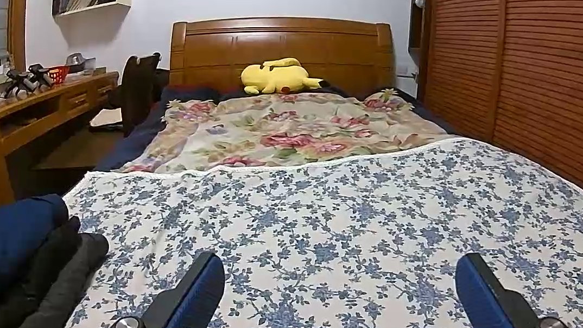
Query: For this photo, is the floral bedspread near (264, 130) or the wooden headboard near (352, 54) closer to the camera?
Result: The floral bedspread is nearer.
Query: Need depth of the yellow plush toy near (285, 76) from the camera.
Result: About 1.80 meters from the camera.
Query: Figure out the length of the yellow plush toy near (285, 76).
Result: It's 0.37 meters long.
